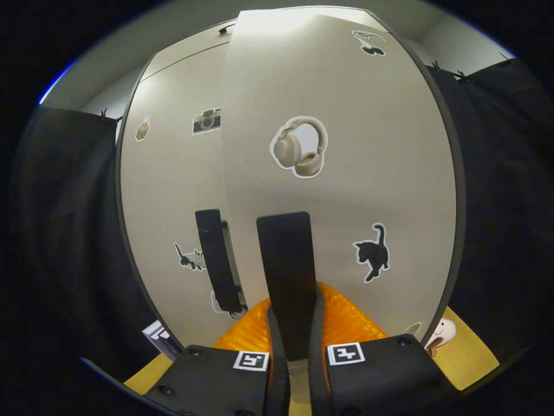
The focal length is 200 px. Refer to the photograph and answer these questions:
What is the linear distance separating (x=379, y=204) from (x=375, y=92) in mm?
121

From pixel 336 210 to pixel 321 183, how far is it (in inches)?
1.05

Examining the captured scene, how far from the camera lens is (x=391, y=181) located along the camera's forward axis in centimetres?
14.8

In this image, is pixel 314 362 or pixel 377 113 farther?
pixel 377 113

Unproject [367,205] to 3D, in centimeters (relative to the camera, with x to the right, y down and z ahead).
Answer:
(7.5, -0.2, 15.1)

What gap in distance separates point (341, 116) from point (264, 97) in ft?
0.217

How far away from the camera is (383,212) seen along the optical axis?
151 mm

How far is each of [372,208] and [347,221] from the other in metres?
0.026

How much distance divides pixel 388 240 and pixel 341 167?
86 millimetres

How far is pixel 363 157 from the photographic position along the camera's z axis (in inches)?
5.74

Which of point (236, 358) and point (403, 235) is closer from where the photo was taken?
point (236, 358)

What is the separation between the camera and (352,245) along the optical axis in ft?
0.510

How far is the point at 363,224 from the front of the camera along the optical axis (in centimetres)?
15.3

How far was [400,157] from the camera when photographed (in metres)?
0.145

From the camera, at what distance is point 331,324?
83mm

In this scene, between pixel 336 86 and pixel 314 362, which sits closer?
pixel 314 362

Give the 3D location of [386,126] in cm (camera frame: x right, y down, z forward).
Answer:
(9.5, -8.4, 14.2)

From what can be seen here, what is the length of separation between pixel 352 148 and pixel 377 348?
6.03 inches

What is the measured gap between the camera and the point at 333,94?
138 millimetres

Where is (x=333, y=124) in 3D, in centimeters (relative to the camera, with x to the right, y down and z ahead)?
(4.5, -7.8, 14.3)

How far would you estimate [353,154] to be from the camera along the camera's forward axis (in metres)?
0.146
